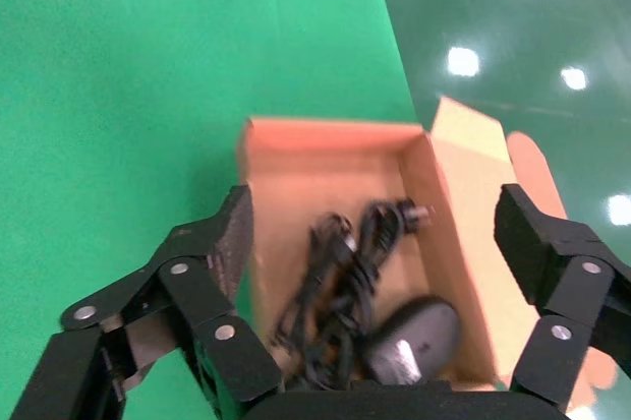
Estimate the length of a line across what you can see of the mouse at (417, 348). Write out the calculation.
Real span: about 6.0 cm
Opposite edges: (389, 317), (439, 372)
Span in the image = sqrt((439 - 389)^2 + (372 - 317)^2) = 74 px
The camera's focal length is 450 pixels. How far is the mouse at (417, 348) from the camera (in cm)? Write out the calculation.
Depth = focal length * real span / span in the image = 450 * 6.0 / 74 = 36.5 cm
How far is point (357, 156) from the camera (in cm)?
44.5
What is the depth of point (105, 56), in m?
0.38
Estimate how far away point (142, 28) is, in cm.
40.9
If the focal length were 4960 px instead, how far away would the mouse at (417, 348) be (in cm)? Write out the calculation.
Depth = focal length * real span / span in the image = 4960 * 6.0 / 74 = 402.2 cm
